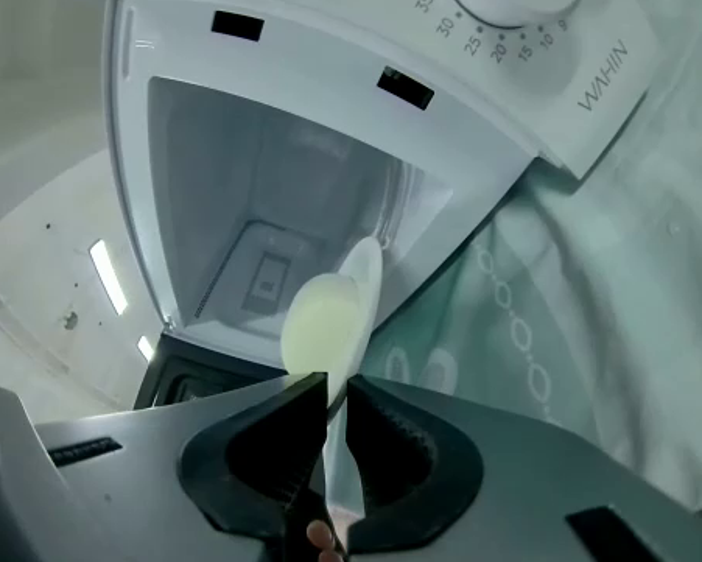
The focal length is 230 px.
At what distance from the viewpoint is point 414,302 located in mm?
212

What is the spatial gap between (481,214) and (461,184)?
0.088ft

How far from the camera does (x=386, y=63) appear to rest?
7.5 cm

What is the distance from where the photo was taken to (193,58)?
68 mm

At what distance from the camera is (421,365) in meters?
0.181

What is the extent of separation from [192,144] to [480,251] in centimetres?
23.3

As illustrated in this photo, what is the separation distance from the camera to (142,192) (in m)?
0.121

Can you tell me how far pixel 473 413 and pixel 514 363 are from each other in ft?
0.201

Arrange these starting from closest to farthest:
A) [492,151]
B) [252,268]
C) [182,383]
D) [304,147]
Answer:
[492,151]
[182,383]
[304,147]
[252,268]

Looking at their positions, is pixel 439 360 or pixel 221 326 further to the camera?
pixel 221 326

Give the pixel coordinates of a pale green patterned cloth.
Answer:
[596,277]

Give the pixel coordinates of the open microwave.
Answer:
(268, 218)

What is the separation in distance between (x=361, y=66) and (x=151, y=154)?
13.1 centimetres

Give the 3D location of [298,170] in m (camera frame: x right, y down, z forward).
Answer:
(-0.091, -0.188, 0.370)

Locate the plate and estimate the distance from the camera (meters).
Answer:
(327,312), 0.148 meters

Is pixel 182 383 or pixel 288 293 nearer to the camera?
pixel 182 383

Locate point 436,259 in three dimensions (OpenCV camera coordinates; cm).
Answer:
(6.1, -1.5, 16.2)

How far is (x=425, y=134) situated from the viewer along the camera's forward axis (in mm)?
99

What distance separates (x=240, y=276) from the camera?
0.370 meters

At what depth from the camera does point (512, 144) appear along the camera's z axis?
9.7cm
